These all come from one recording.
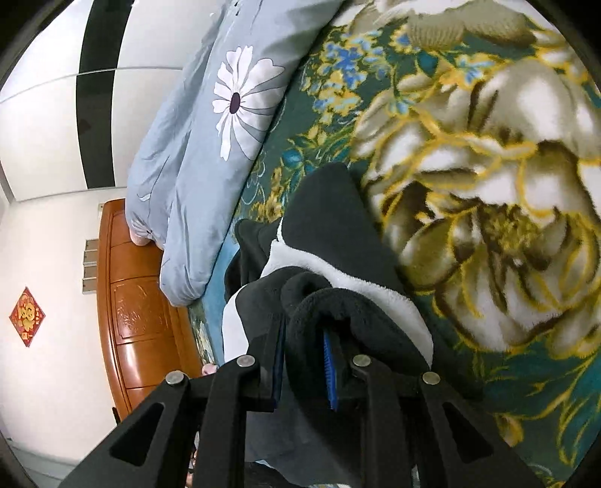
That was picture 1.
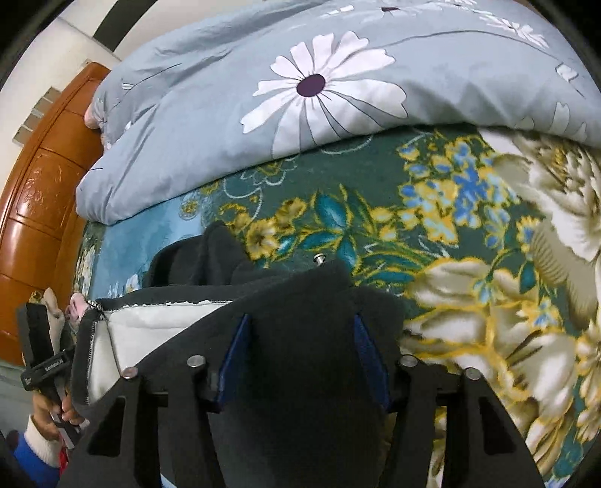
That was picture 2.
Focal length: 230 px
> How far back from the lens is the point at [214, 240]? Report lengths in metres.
0.198 m
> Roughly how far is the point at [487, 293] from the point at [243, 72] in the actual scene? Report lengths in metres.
0.436 m
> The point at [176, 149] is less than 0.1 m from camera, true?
nope
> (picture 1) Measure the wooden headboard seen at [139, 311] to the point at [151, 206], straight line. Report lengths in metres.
0.654 m
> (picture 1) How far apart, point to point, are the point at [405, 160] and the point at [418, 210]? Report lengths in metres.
0.034 m
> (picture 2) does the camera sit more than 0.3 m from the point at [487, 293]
nope
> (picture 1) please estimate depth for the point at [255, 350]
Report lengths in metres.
0.090 m
